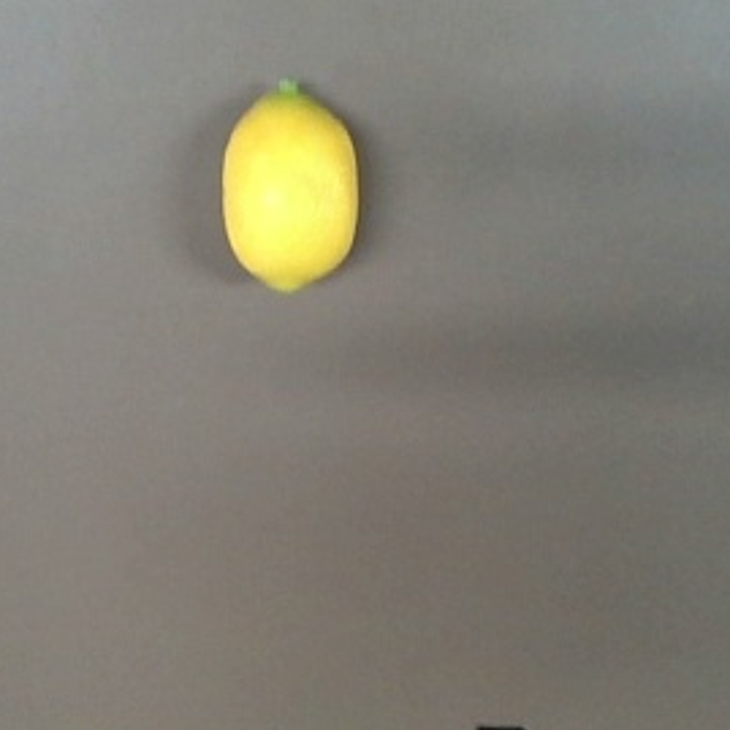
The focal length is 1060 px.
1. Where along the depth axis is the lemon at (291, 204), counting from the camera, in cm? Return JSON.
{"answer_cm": 45}
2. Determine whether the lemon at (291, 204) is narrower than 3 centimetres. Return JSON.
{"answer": false}
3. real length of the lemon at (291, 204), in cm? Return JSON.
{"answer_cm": 9}
